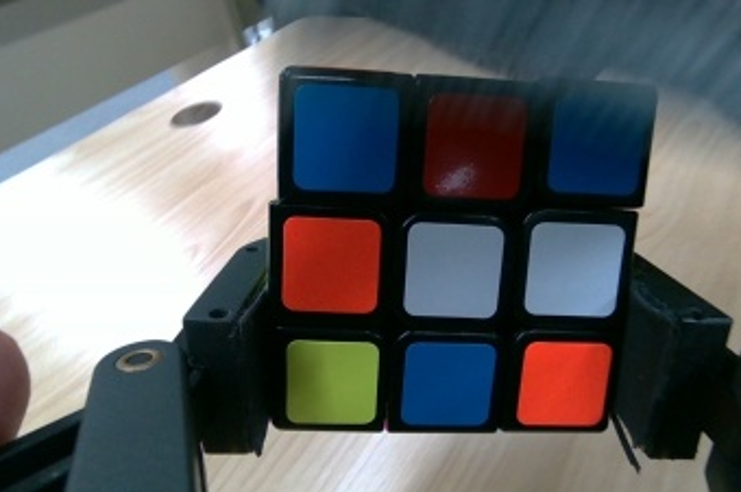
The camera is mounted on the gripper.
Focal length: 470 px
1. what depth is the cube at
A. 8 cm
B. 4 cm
A
